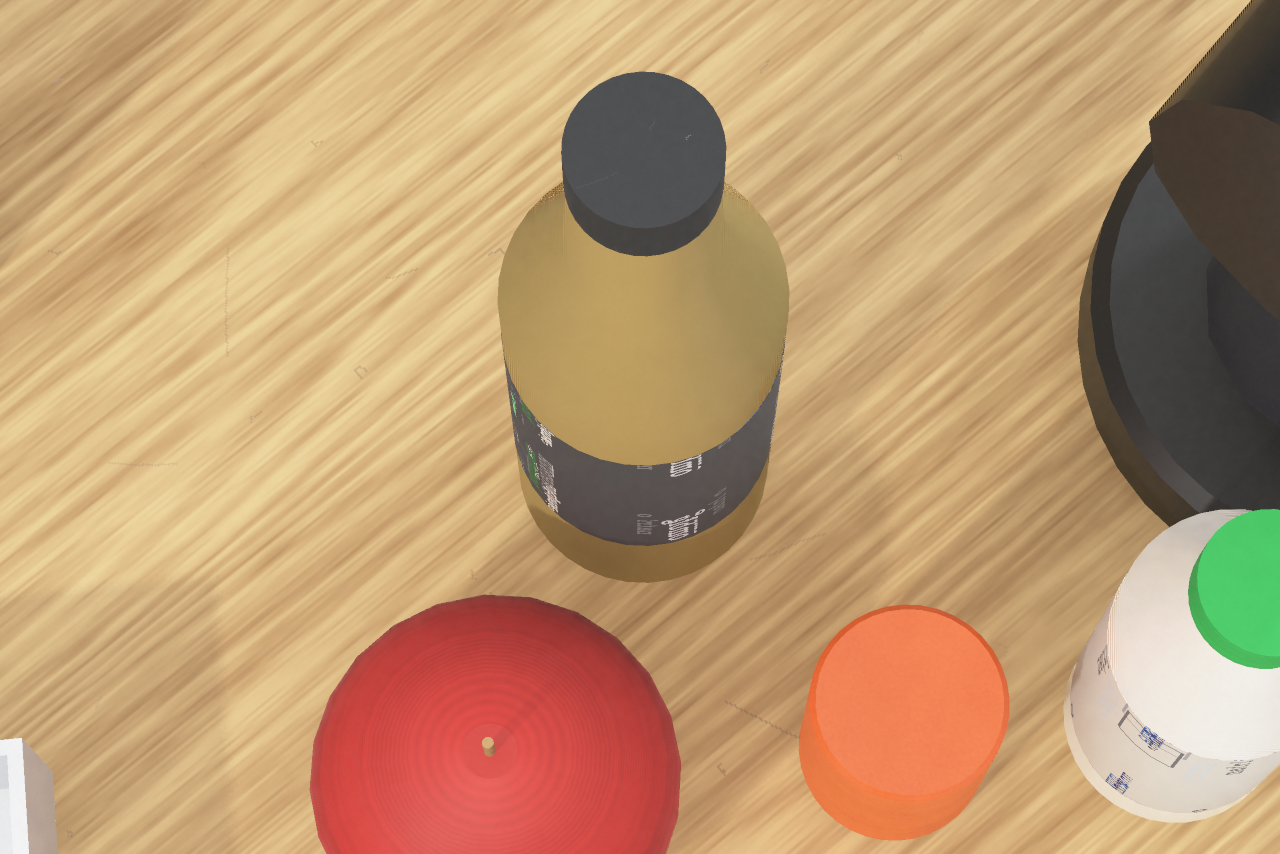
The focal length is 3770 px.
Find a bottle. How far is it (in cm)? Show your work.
Pixel: (643, 338)
Opposite edges: (502, 344), (788, 309)
Size in the image = sqrt((788 - 502)**2 + (344 - 309)**2) = 288 px
Real size ~ 5.9 cm
Distance from the camera = focal length * real size / size in the image = 3770 * 5.9 / 288 = 77.2 cm
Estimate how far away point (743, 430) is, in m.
0.79
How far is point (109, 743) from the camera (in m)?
0.89
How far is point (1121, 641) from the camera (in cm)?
79.1
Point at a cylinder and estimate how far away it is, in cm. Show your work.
Pixel: (902, 721)
Opposite edges: (807, 700), (1000, 745)
Size in the image = sqrt((1000 - 807)**2 + (745 - 700)**2) = 198 px
Real size ~ 4.3 cm
Distance from the camera = focal length * real size / size in the image = 3770 * 4.3 / 198 = 81.9 cm
